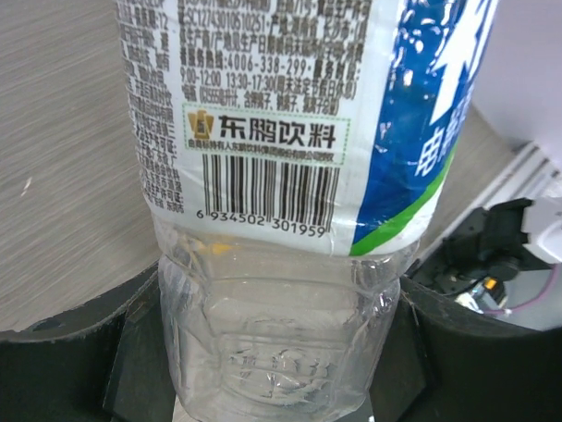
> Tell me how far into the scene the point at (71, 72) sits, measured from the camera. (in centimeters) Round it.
~46cm
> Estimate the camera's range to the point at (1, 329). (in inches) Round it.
~14in
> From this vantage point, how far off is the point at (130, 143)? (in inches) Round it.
~18in
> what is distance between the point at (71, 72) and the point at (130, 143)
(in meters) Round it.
~0.12m
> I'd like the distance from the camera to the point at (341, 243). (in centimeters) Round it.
~7cm
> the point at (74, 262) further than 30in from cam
No
